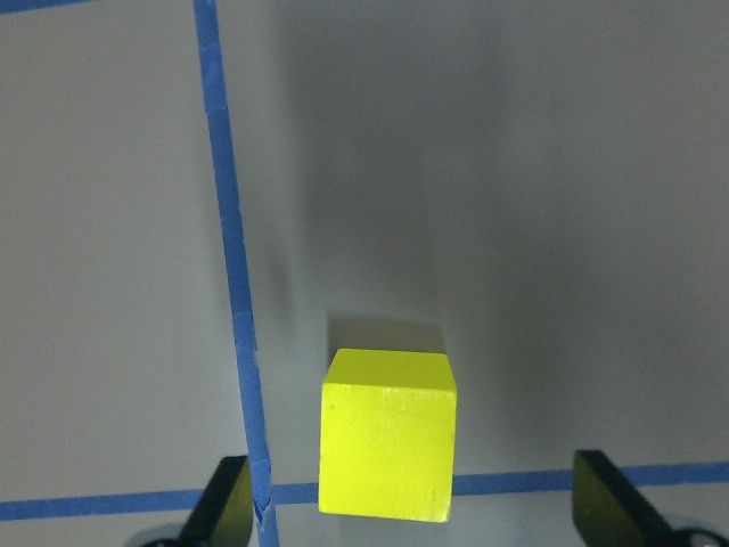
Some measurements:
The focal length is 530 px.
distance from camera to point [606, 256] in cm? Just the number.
23.7
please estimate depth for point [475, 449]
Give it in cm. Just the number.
25.5
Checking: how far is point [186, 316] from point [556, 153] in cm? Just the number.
18.4
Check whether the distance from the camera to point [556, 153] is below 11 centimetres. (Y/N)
N
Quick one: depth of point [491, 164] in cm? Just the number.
23.4
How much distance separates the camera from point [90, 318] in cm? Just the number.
25.5
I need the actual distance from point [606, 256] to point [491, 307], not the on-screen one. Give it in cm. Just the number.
5.5
